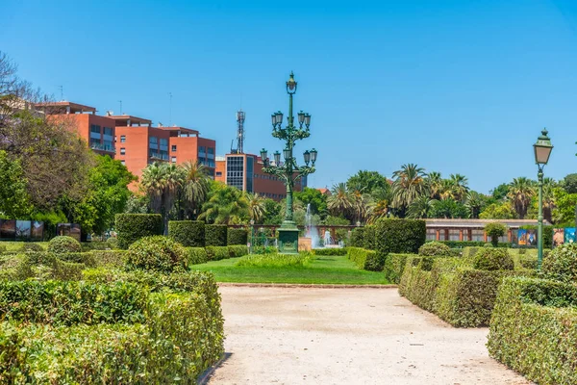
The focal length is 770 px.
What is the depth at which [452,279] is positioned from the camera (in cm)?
1518

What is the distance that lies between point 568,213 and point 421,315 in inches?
2508

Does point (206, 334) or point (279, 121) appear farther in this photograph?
point (279, 121)

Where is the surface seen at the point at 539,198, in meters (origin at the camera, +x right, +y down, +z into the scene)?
(5.42, 0.13, 16.55)

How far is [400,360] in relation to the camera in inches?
408

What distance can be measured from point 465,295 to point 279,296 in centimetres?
749

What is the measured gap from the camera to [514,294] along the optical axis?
9.94m

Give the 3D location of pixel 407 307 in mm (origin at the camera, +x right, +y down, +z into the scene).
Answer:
(2827, 2736, 18266)

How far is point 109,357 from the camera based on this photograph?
5086 mm

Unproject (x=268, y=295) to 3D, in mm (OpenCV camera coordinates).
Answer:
(-546, 2861, 21234)

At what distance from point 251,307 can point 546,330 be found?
10.2 metres

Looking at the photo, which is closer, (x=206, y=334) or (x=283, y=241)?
(x=206, y=334)

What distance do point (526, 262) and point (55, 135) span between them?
2769 cm

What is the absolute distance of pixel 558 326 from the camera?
796cm

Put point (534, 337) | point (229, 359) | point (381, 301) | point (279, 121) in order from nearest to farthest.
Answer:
1. point (534, 337)
2. point (229, 359)
3. point (381, 301)
4. point (279, 121)

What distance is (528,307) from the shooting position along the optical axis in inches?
361

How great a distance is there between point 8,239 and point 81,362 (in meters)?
44.6

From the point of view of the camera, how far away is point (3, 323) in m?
5.25

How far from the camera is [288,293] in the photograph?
22422mm

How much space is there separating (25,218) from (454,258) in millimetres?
40756

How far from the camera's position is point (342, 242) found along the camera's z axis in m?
67.7

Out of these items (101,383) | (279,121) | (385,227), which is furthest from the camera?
(279,121)

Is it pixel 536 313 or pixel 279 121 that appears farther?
pixel 279 121
